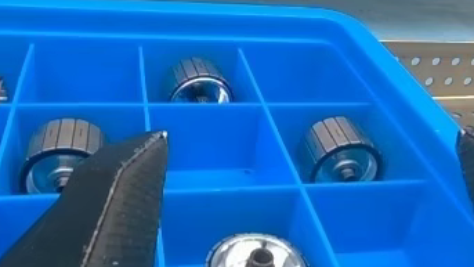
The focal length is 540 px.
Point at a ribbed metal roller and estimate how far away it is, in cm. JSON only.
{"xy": [336, 152], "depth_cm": 22.3}
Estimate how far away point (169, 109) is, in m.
0.22
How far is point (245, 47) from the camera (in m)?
0.28
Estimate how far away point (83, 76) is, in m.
0.26
